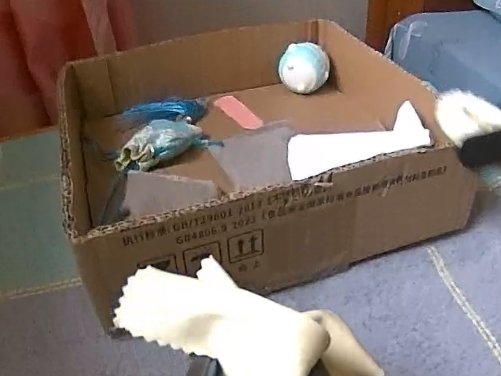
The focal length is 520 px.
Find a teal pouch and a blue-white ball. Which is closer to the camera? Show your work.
Teal pouch: at (159, 144), depth ≈ 37.3 cm
Blue-white ball: at (302, 65), depth ≈ 44.8 cm
Comparison: 37.3 < 44.8
Answer: teal pouch
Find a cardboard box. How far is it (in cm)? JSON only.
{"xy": [267, 214], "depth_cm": 26.7}
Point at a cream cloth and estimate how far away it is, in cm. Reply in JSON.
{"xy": [239, 326], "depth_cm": 13.2}
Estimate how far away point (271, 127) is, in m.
0.38
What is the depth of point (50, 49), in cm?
65.2
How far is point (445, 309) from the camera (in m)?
0.30
